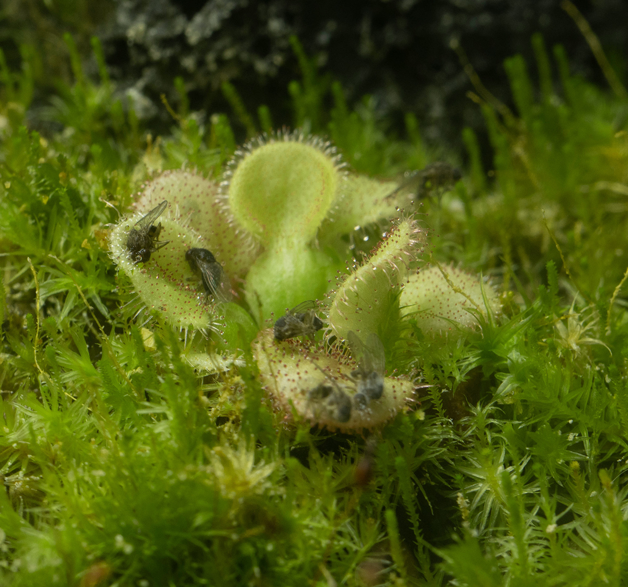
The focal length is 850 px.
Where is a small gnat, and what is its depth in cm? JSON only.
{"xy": [298, 322], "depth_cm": 4.5}
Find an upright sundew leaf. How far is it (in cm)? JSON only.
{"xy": [283, 216], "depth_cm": 5.3}
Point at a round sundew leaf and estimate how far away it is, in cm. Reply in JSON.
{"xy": [329, 370], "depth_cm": 4.4}
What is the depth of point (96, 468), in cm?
4.4
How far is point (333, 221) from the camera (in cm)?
5.4
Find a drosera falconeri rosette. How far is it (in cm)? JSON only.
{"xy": [286, 268], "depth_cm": 5.1}
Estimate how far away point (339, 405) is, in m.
0.042
